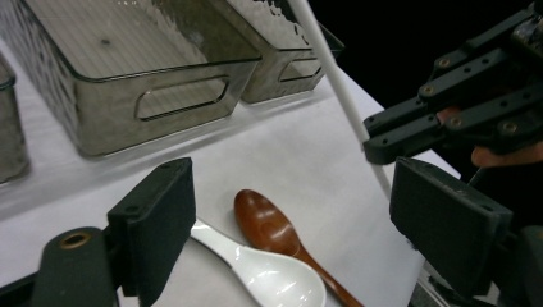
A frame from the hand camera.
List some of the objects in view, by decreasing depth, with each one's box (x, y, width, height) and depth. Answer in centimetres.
1. clear gray plastic bin: [213, 0, 131, 104], 31.0 cm
2. clear gray plastic bin: [0, 0, 261, 156], 26.9 cm
3. brown wooden spoon: [234, 189, 130, 118], 21.4 cm
4. white spoon: [191, 219, 136, 88], 19.7 cm
5. clear gray plastic bin: [0, 52, 29, 131], 16.2 cm

